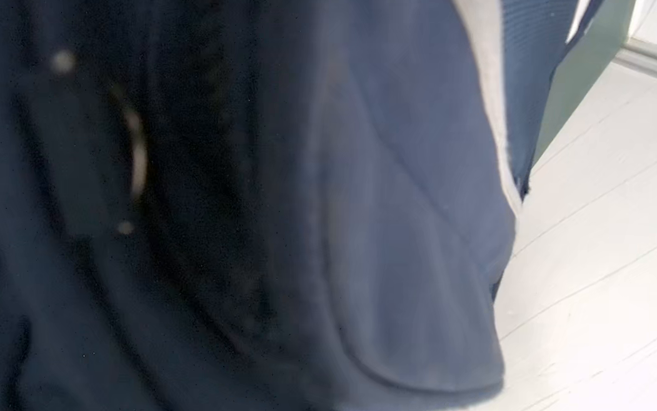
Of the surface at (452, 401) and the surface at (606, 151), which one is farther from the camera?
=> the surface at (606, 151)
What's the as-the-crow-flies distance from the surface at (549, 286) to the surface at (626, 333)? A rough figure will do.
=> approx. 0.11m
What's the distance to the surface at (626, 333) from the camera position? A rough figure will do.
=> approx. 0.61m
